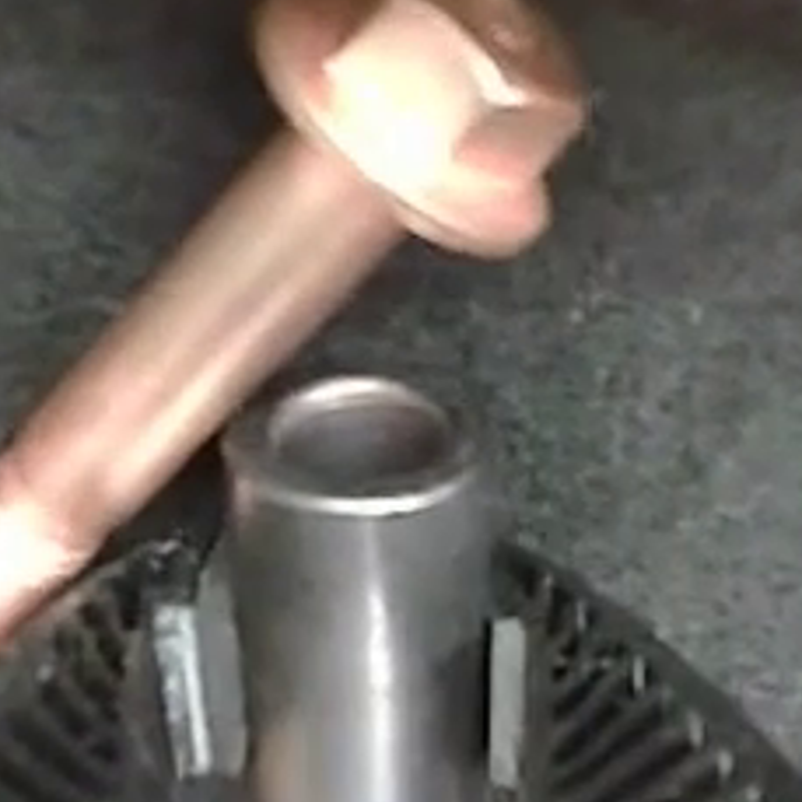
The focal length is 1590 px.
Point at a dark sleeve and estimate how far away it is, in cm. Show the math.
Pixel: (355, 639)
Endpoints: (243, 637), (485, 637)
Span in the image = 485 - 243 = 242 px
Actual span ~ 1.8 cm
Depth = focal length * actual span / span in the image = 1590 * 1.8 / 242 = 11.8 cm
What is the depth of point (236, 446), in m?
0.118
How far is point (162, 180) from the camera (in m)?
0.120
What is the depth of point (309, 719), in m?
0.117
